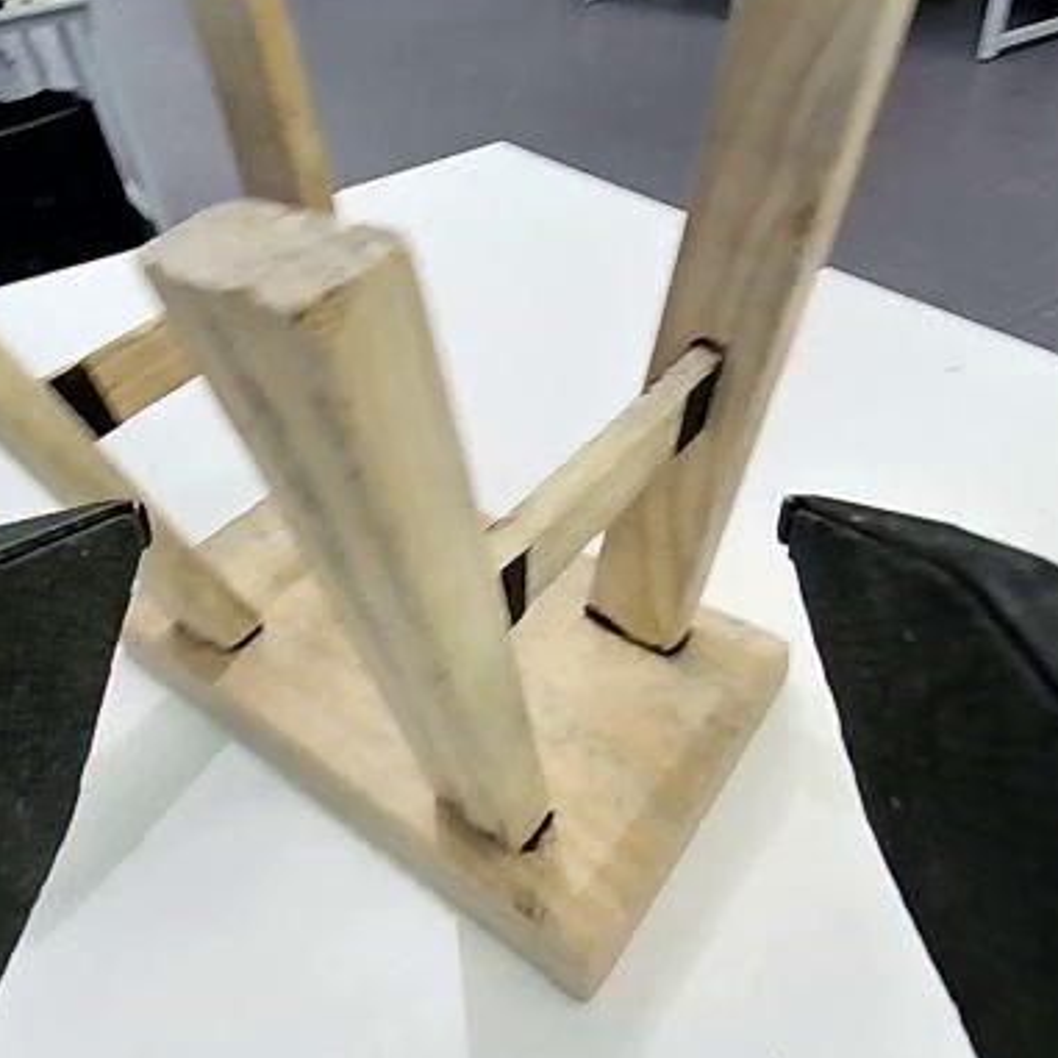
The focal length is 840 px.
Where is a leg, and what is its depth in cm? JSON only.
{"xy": [815, 45], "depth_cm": 16.3}
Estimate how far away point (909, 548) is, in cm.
7.7
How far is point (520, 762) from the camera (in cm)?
21.4
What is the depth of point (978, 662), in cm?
6.6
